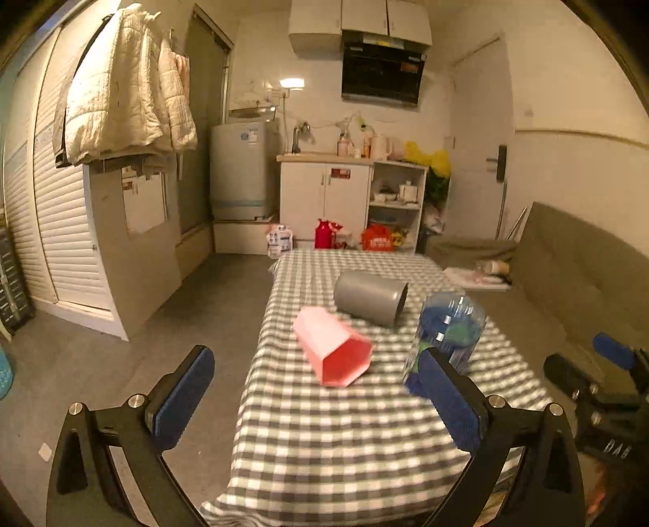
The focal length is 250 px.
(1) camera to the checked tablecloth near (324,446) distance pls
(in centimeters) Leave out the unit.
Solution: 19.1
(2) Straight-line distance, the checked tablecloth near (324,446) to the grey cup near (370,297)? (in centimeters) Leave out the unit.
Solution: 21.2
(3) Let me check the distance from the spot at pixel (514,166) to the pink cup near (332,348). (in centimeters) Leave out the unit.
Solution: 164.6
(4) I want the one farther from the camera, the pink cup near (332,348) or the grey cup near (370,297).
Solution: grey cup
(5) If I'm looking through this camera, how far away is the spot at pixel (497,256)? (in centimeters) Leave out the unit.
Solution: 104.8
(6) Say the depth of the spot at pixel (417,461). (in centimeters) Leave out the unit.
Solution: 16.8
(7) Is the spot at pixel (148,133) more than 140 centimetres from where the picture was taken?
Solution: No
